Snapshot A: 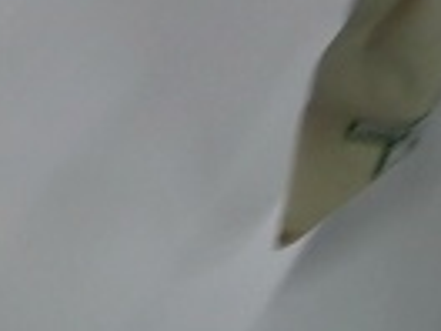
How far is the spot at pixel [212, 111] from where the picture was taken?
Around 24.2cm
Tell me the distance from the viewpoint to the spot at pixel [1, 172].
Around 22.2cm
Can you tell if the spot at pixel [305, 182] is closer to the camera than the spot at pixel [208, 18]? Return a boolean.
True
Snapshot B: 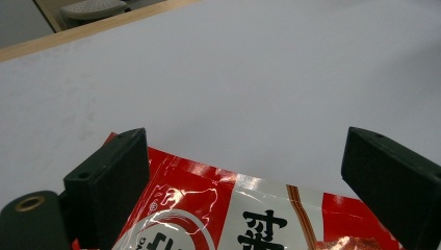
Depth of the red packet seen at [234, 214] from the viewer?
Around 14.5cm
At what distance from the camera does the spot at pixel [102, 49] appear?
Around 29.1cm
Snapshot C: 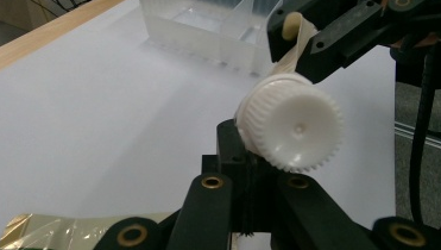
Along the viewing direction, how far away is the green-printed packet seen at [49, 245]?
Around 19.3cm
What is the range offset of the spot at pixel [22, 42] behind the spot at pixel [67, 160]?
Around 16.2cm
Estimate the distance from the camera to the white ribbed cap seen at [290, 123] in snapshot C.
Around 7.3cm
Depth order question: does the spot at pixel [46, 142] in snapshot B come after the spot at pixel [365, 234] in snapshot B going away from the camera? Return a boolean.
True
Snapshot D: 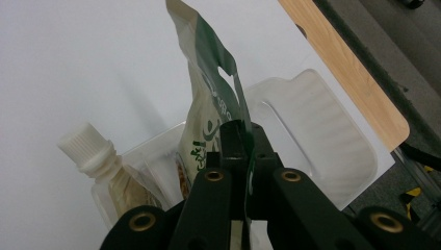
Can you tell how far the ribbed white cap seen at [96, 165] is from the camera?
Around 10.7cm
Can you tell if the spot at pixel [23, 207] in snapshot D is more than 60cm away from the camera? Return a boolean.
False
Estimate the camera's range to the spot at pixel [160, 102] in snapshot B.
Around 22.4cm
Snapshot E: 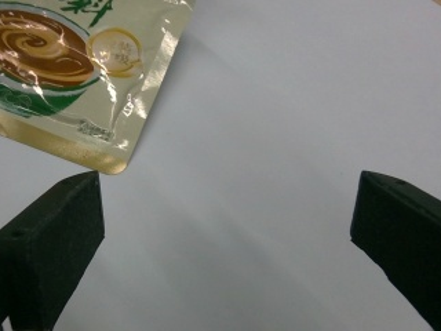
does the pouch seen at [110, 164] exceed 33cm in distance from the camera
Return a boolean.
False
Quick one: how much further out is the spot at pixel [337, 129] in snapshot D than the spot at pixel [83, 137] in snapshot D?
Around 14.3cm
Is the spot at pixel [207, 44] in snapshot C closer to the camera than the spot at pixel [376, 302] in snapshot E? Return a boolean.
False
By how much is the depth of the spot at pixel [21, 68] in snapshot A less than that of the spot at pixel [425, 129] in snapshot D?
90.8cm
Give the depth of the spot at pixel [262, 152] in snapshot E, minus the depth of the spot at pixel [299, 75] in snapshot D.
-7.9cm
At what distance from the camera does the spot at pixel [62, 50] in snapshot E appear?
Around 15.0cm
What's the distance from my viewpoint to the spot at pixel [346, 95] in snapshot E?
Around 21.0cm
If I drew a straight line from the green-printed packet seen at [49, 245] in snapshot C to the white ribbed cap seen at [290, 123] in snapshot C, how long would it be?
Around 21.5cm
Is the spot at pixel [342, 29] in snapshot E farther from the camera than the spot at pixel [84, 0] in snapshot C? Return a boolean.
False
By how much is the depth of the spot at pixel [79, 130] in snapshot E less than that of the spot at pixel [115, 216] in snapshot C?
8.2cm
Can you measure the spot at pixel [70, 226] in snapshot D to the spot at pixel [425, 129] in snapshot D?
Around 151.7cm
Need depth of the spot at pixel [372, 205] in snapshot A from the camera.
Around 23.3cm
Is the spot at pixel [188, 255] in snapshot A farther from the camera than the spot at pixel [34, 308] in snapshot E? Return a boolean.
True
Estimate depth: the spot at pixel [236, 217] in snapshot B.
Around 14.4cm
